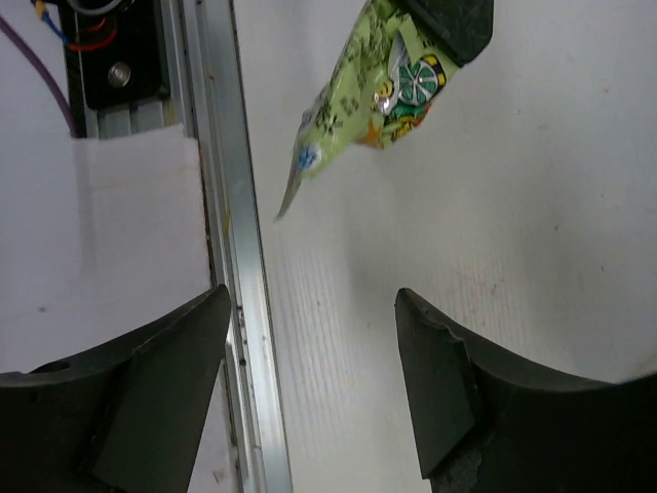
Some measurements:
How far into the scene is the wrapper at pixel 370,98, counting from the camera in mm? Number only.
=> 129
Say how far the point at 423,327 is from the point at 184,182. [mm] Number only.
=> 255
Of the two, the point at 4,161 and the point at 633,222, which one is farther back?
=> point at 4,161
What distance separates the wrapper at pixel 370,98 from the point at 633,222 in mm? Number only.
=> 220
Identify whichever of the point at 471,253 and the point at 460,377 lies farther from the camera.
=> point at 471,253
What distance separates the point at 423,327 from the camera in mm? Number only.
=> 107
